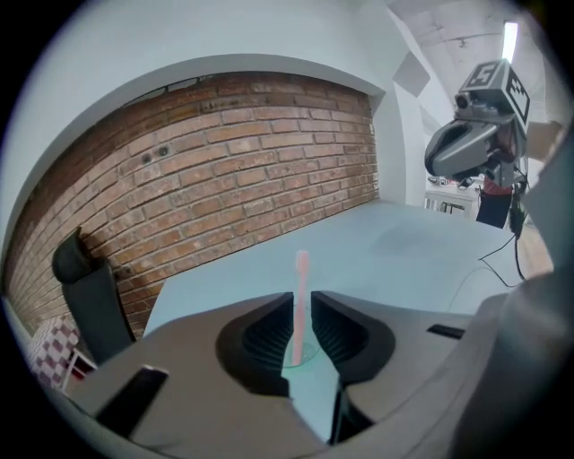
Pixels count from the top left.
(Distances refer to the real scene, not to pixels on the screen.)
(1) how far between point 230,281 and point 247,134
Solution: around 49.5 centimetres
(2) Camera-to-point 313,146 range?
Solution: around 52.5 centimetres
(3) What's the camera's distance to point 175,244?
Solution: around 40.6 centimetres
